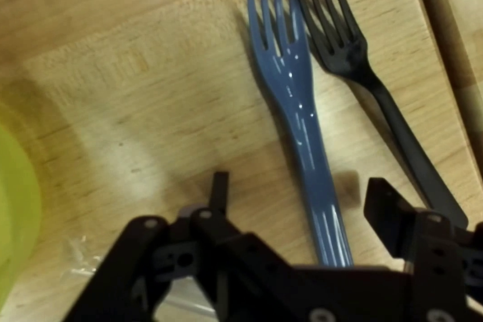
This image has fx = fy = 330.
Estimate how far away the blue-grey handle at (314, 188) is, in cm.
16.5
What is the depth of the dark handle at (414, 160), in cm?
16.5
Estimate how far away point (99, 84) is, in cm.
15.5
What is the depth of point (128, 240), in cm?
10.4
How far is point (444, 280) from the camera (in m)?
0.08
